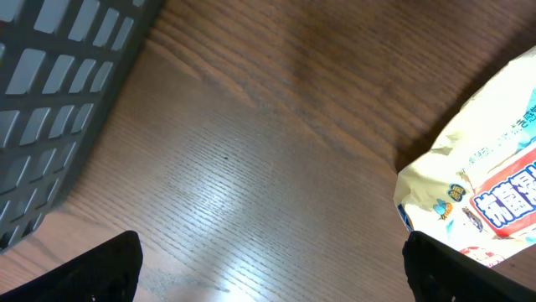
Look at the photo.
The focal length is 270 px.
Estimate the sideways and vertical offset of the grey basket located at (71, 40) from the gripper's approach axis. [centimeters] Go 11.2cm left and 6.2cm up.
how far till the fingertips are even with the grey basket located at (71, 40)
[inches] Something like 3.7in.
